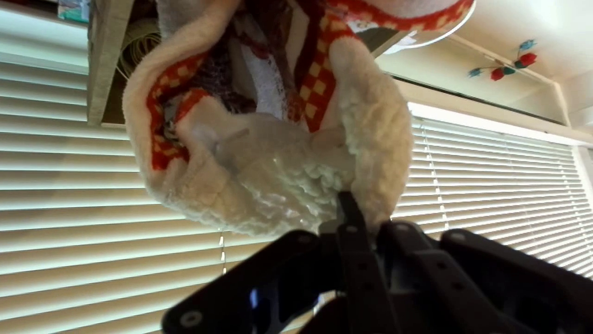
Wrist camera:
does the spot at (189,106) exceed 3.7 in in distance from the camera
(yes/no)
yes

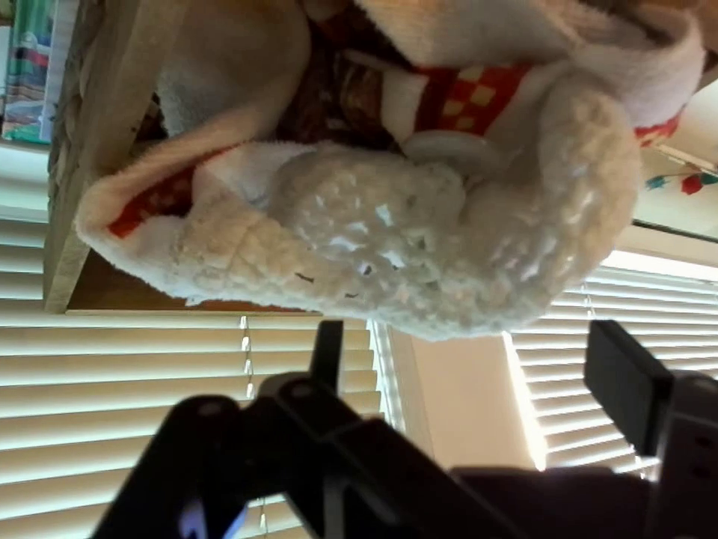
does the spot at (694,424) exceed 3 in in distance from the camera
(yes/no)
yes

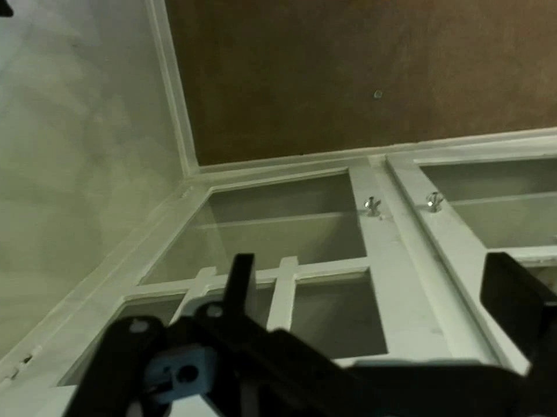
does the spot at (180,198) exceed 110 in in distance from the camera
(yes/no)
no

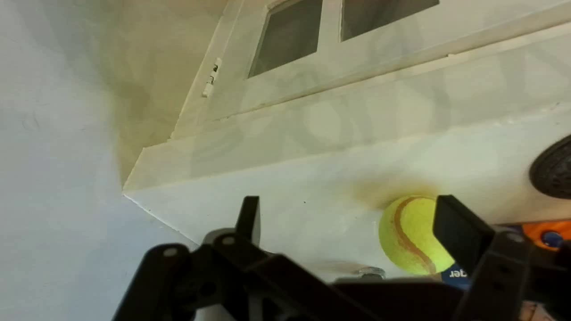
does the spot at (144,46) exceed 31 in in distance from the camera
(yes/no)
no

